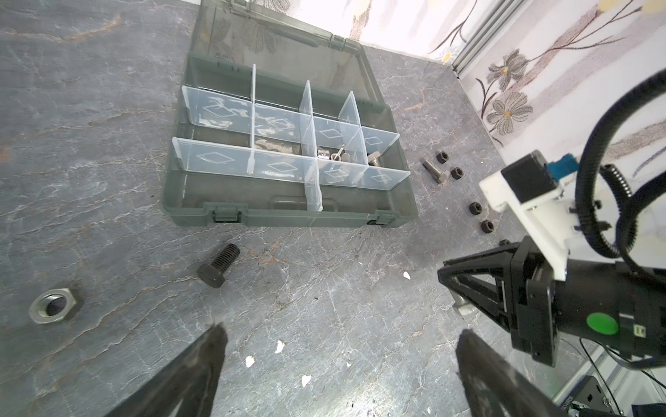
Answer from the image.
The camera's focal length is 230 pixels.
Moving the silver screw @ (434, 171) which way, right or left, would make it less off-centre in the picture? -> left
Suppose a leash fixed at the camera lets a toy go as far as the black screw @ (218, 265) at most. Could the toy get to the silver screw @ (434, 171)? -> no
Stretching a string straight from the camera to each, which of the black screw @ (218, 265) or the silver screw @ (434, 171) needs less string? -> the black screw
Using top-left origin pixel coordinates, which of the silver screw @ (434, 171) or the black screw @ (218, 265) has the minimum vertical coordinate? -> the silver screw
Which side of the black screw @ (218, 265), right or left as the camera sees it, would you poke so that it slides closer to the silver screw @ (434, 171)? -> left
